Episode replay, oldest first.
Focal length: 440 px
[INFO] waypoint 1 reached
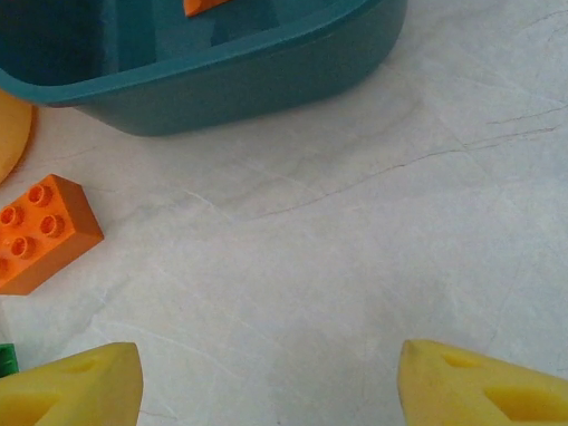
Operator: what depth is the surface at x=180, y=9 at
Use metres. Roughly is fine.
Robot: 0.21 metres
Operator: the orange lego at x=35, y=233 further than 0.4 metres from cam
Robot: Nope
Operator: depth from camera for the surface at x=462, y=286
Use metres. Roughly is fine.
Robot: 0.15 metres
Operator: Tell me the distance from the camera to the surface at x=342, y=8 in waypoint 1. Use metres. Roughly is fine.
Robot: 0.11 metres
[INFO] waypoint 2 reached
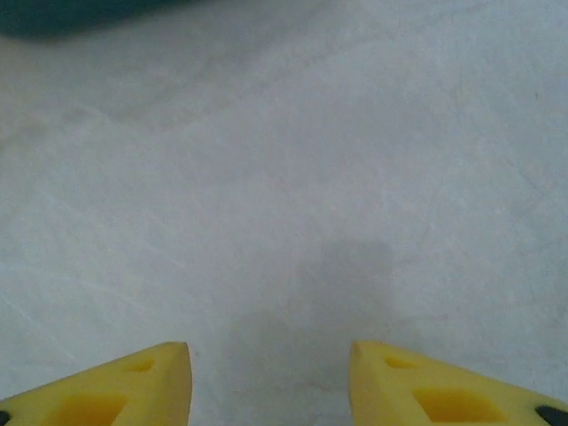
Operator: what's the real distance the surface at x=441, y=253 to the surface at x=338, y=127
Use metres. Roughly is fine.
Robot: 0.05 metres
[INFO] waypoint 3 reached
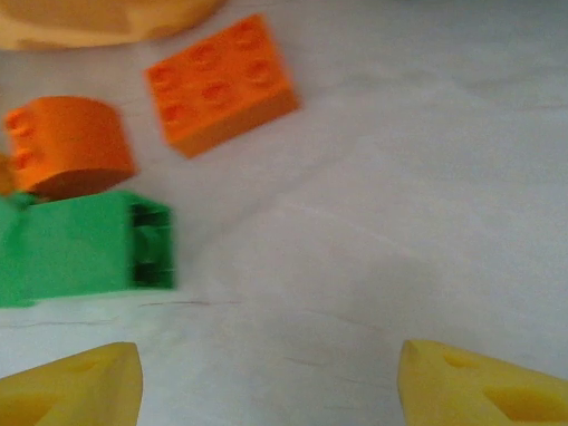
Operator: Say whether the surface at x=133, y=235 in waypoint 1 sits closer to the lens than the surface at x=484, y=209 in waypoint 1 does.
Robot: Nope
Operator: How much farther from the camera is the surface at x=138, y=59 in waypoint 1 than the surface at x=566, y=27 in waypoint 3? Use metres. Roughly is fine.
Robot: 0.06 metres
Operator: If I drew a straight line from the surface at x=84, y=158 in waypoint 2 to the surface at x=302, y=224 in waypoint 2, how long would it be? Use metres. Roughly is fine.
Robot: 0.08 metres
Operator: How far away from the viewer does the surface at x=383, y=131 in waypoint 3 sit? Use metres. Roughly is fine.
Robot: 0.15 metres
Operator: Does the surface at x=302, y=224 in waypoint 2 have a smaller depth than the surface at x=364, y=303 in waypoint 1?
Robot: Yep
